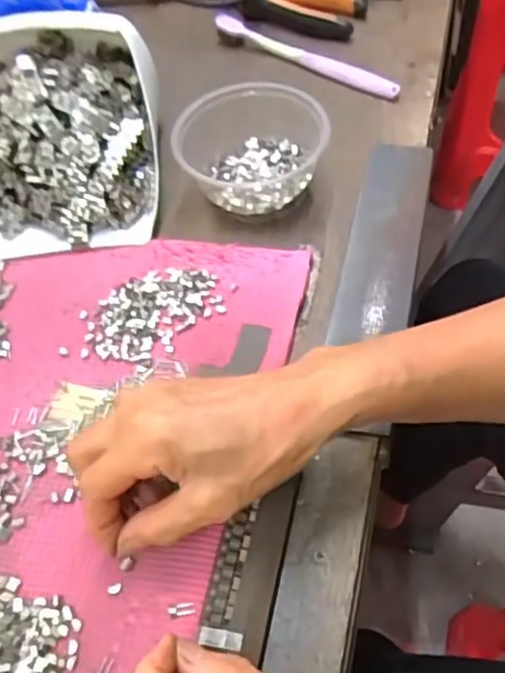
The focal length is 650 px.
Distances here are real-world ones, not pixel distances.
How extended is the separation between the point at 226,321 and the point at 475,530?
2.463 feet

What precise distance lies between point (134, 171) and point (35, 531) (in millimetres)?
262

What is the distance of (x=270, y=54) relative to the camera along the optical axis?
597 millimetres

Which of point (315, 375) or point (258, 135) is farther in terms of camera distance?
point (258, 135)

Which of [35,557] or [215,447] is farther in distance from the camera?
[35,557]

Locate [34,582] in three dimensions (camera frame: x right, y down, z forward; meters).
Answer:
(-0.110, 0.127, 0.340)

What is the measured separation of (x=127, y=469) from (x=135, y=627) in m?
0.092

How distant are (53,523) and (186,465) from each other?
116 millimetres

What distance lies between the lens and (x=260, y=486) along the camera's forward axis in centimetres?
29.1

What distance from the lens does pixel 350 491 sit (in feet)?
1.170

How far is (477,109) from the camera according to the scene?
125.5cm

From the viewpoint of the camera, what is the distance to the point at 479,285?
0.596m

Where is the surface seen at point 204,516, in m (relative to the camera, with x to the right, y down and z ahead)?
(-0.021, 0.082, 0.293)

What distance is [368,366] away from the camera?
0.992 ft

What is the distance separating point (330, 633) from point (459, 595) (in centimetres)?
73.6

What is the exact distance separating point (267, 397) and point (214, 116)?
281 millimetres

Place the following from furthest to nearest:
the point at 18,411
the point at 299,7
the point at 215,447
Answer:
the point at 299,7 → the point at 18,411 → the point at 215,447

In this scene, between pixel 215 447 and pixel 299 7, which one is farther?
pixel 299 7

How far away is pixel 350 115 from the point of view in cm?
54.1

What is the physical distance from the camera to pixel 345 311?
42.0cm

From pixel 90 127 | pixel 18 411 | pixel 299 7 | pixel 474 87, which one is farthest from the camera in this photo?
pixel 474 87

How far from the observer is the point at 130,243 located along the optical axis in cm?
47.5

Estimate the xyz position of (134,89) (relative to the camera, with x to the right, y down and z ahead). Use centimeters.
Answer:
(-8.6, -18.5, 52.5)
